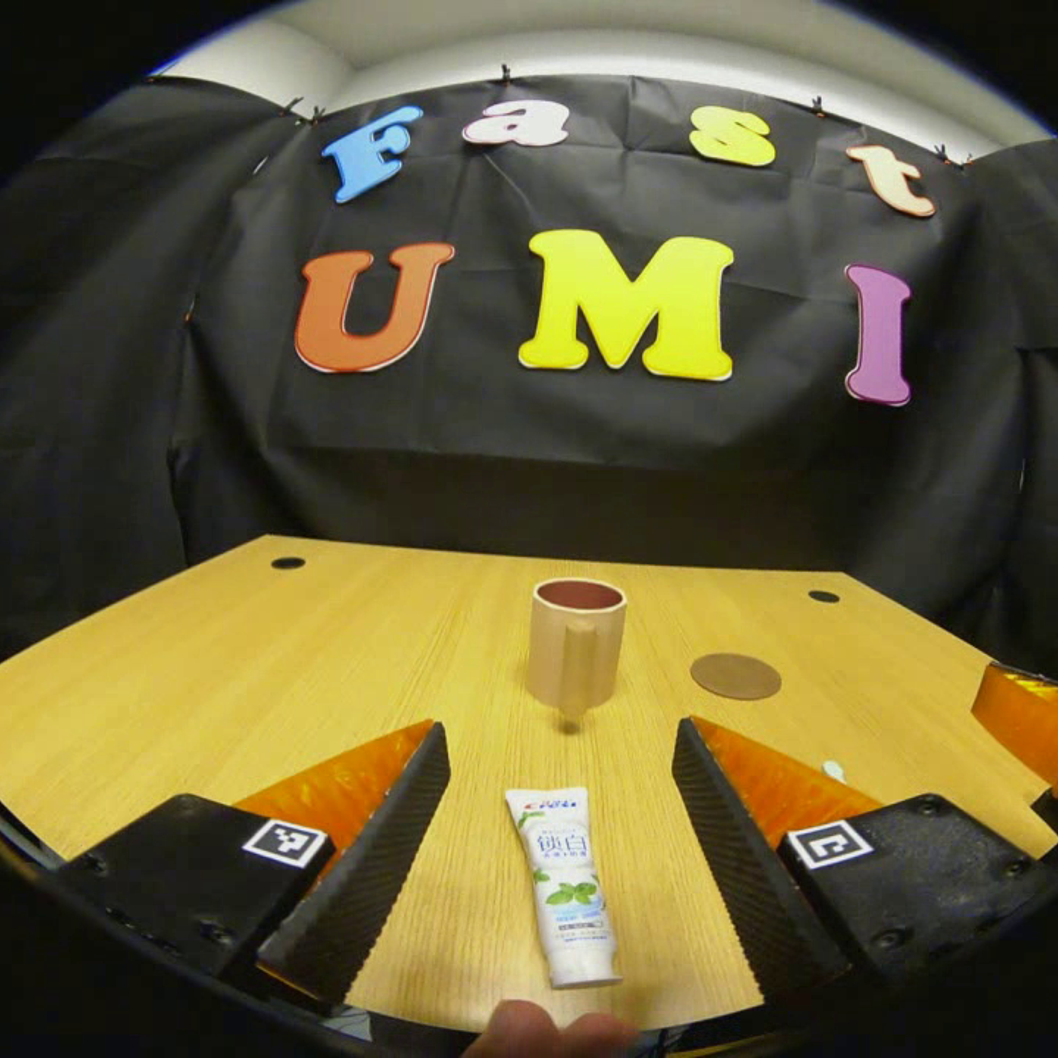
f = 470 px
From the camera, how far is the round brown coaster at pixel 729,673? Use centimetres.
Approximately 39.6 centimeters.

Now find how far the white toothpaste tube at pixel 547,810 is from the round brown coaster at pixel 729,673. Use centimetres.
Approximately 24.4 centimeters.

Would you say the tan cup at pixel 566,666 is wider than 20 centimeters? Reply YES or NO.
NO.

